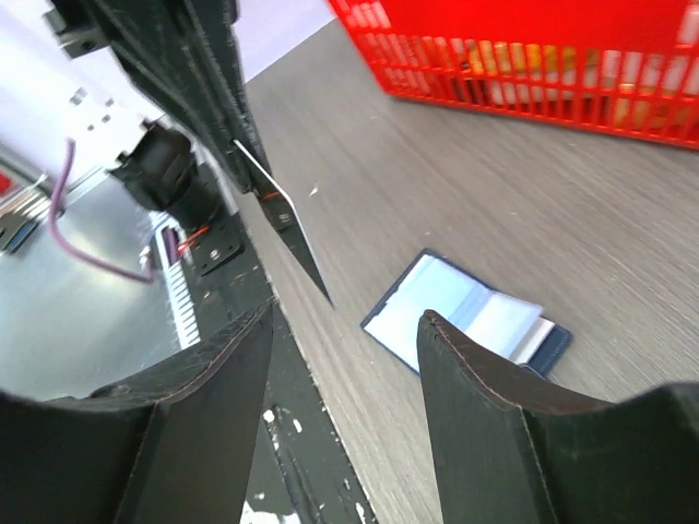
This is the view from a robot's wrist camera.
| gripper approach offset of the red basket at pixel (609, 68) | 25.3 centimetres |
| L/R offset from the jaws to the red basket at pixel (609, 68) | right: 20.7 centimetres |
